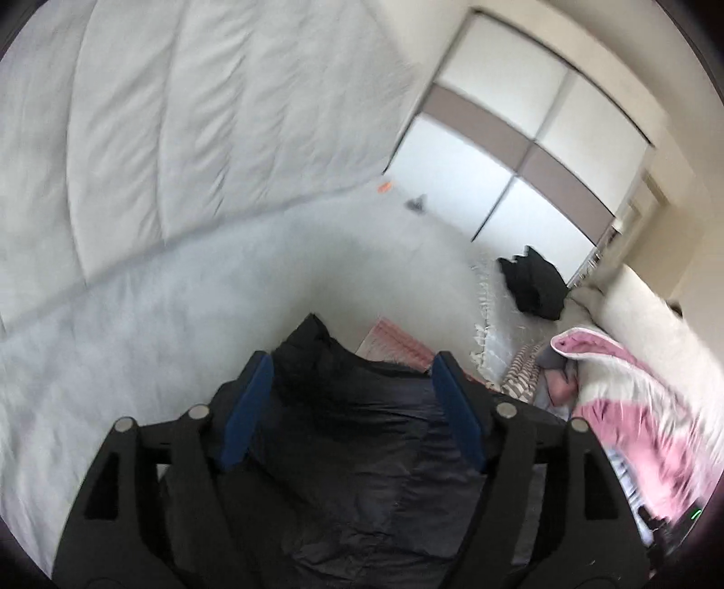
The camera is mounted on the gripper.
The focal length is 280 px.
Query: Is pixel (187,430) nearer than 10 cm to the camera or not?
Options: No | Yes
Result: Yes
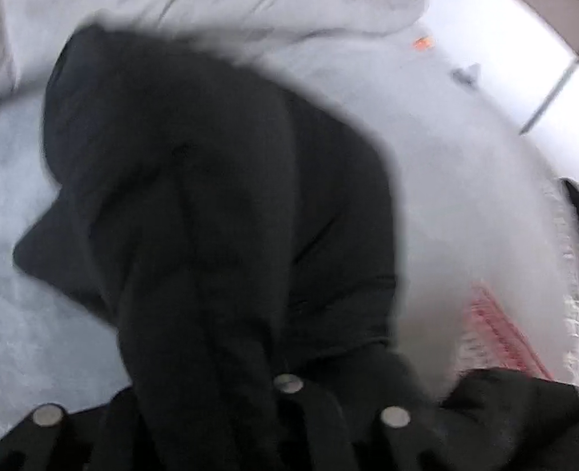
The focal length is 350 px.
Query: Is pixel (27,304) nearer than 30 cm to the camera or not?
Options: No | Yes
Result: Yes
